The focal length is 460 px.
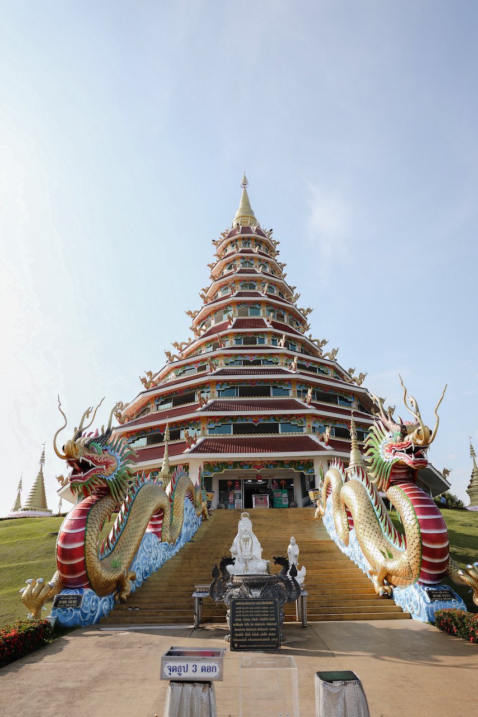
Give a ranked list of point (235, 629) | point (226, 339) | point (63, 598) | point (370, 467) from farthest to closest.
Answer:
point (226, 339) → point (370, 467) → point (63, 598) → point (235, 629)

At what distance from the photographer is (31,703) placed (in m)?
5.00

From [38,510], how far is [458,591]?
27093 mm

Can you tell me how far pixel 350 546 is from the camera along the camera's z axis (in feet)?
40.8

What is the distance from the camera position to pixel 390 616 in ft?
30.4

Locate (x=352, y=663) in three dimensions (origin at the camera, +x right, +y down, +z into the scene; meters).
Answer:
(1.53, 4.09, 6.18)

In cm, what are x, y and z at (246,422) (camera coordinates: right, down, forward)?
(37, 313, 2273)

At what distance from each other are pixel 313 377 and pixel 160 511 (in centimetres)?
1388

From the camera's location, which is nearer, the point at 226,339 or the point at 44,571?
the point at 44,571

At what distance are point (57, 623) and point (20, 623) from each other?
117 cm

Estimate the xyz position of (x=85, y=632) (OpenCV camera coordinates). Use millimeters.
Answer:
(-2776, 4940, 8328)

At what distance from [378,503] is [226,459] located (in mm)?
9706

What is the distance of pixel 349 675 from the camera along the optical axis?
3426mm

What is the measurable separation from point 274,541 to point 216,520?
13.7 feet

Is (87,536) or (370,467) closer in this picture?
(87,536)

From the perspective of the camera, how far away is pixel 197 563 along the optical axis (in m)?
12.2

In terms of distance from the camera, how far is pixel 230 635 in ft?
21.6

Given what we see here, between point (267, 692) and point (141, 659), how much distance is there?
3.03 meters

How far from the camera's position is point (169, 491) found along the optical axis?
550 inches

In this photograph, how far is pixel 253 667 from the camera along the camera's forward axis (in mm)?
4430

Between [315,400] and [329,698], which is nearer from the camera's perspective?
[329,698]

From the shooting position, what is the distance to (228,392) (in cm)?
2481

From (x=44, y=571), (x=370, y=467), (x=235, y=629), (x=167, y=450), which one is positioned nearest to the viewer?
(x=235, y=629)
